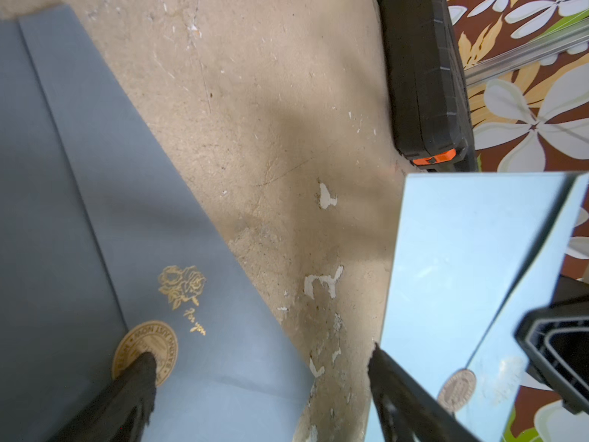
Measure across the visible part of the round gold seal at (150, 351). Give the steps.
True span: about 2.4 cm
Opposite edges: (118, 346), (176, 356)
Span in pixels = sqrt((176 - 118)^2 + (356 - 346)^2) = 59 px
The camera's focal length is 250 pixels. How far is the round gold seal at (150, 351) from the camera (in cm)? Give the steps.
Depth = focal length * true span / span in pixels = 250 * 2.4 / 59 = 10.2 cm
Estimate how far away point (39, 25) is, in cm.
8.7
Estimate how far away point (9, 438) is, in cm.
7.2
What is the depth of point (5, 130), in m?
0.078
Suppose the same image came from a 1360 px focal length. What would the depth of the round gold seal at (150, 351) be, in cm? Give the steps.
Depth = focal length * true span / span in pixels = 1360 * 2.4 / 59 = 55.3 cm
